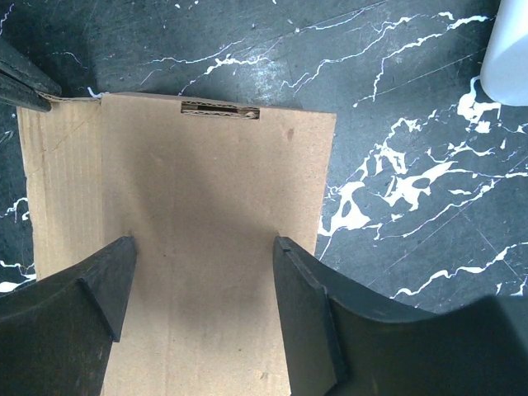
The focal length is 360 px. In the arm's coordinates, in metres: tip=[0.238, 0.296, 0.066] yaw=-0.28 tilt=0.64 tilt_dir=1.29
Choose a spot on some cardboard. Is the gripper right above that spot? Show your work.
Cardboard: pixel (192, 175)
Going straight down, the gripper lands at: (202, 242)
Error right in the image ≈ -0.003 m
Error up in the image ≈ 0.029 m
Image right, in the arm's axes = (cos(yaw), sin(yaw)) = (cos(-0.28), sin(-0.28)) = (0.961, -0.276)
Image up, in the arm's axes = (-sin(yaw), cos(yaw)) = (0.276, 0.961)
Move = error right * image right + error up * image up = -0.003 * (0.961, -0.276) + 0.029 * (0.276, 0.961) = (0.005, 0.029) m
Goal = tip + move = (0.238, 0.296) + (0.005, 0.029) = (0.243, 0.325) m
Length of the move = sqrt(0.005^2 + 0.029^2) = 0.029 m
Lined up (within 0.02 m)? 0.029 >= 0.02, so no
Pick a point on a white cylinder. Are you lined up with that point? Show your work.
White cylinder: pixel (525, 74)
Going straight down, the gripper lands at: (202, 242)
Error right in the image ≈ 0.133 m
Error up in the image ≈ 0.068 m
Image right, in the arm's axes = (cos(yaw), sin(yaw)) = (cos(-0.28), sin(-0.28)) = (0.961, -0.276)
Image up, in the arm's axes = (-sin(yaw), cos(yaw)) = (0.276, 0.961)
Move = error right * image right + error up * image up = 0.133 * (0.961, -0.276) + 0.068 * (0.276, 0.961) = (0.147, 0.029) m
Goal = tip + move = (0.238, 0.296) + (0.147, 0.029) = (0.385, 0.325) m
Length of the move = sqrt(0.147^2 + 0.029^2) = 0.150 m
Lined up (within 0.02 m)? 0.150 >= 0.02, so no
